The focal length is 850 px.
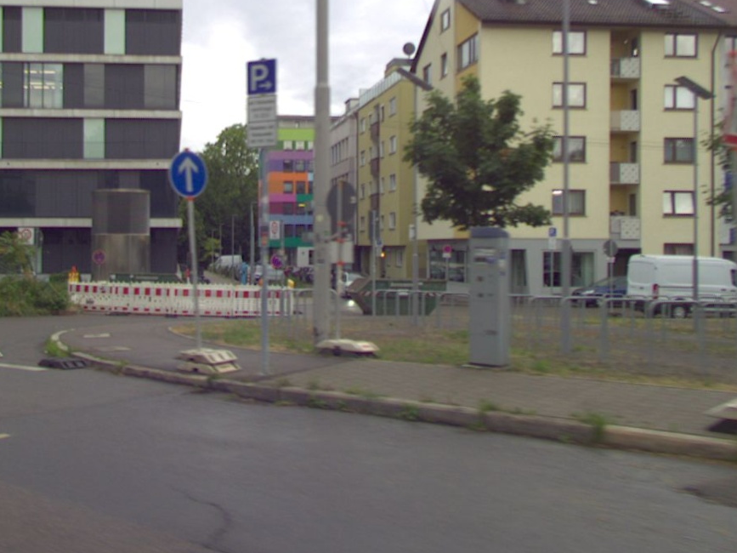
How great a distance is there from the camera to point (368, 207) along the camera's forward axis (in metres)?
71.0

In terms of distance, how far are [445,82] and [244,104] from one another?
136ft

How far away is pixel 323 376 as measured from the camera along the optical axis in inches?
464

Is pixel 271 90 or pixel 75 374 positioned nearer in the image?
pixel 271 90

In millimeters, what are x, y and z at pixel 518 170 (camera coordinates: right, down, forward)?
(2788, -1971, 16751)

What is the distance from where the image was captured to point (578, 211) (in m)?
47.5

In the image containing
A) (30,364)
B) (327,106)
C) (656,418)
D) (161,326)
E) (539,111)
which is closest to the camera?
(656,418)

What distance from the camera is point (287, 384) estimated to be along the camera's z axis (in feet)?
35.4

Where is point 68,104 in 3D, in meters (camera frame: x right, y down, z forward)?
(-20.08, -11.24, 54.22)

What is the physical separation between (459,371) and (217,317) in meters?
22.0

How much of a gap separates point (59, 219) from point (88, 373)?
1670 inches

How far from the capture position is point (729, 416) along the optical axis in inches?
343

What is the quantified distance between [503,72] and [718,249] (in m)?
14.7

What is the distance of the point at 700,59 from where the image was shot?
159 ft

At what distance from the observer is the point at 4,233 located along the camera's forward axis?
5148cm

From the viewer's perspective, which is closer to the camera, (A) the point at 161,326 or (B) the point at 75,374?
(B) the point at 75,374

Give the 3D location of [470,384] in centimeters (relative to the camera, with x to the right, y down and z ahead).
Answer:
(119, 127, 1066)

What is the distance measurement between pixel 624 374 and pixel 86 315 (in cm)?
2202

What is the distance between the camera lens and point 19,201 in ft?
169

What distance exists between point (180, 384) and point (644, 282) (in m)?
27.8

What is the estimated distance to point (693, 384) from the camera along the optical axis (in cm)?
1180

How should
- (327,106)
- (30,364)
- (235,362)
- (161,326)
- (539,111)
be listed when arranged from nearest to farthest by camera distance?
(327,106) < (235,362) < (30,364) < (161,326) < (539,111)

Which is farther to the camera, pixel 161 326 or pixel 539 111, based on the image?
pixel 539 111
